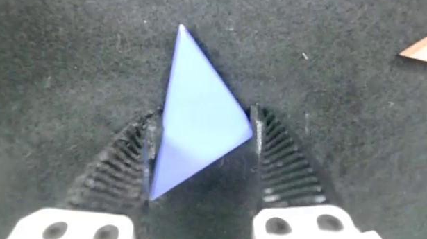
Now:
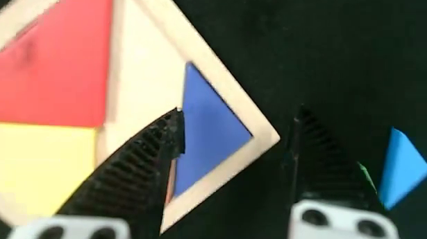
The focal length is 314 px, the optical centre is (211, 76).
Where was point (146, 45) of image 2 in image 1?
out of view
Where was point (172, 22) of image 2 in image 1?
out of view
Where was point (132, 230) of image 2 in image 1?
on the gripper
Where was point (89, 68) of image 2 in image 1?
out of view
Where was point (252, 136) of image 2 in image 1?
out of view
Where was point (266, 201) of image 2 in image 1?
out of view
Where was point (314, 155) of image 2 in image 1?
on the gripper
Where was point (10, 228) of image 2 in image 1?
out of view
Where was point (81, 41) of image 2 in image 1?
out of view
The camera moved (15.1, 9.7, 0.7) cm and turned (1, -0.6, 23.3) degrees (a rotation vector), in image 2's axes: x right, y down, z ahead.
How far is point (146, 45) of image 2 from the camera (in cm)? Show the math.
Same point in image 1: out of view, so can't triangulate
Depth ≈ 14.7 cm
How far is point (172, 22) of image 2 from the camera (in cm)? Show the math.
Same point in image 1: out of view, so can't triangulate
Depth ≈ 14.5 cm
